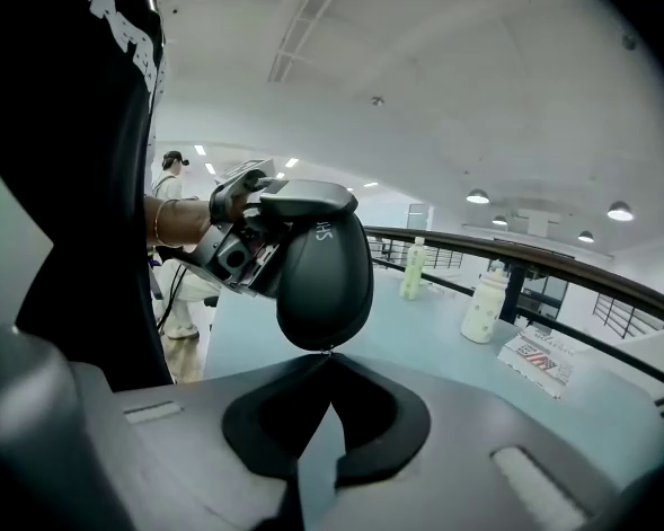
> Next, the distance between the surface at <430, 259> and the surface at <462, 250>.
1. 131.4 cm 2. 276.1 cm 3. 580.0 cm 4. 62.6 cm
3.
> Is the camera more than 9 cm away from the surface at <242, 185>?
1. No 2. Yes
2.
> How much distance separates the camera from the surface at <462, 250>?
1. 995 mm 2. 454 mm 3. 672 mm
3.
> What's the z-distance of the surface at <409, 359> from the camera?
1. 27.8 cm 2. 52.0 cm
1.
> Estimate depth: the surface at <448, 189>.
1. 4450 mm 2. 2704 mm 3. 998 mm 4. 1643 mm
1.
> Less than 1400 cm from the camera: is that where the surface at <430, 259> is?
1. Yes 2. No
1.
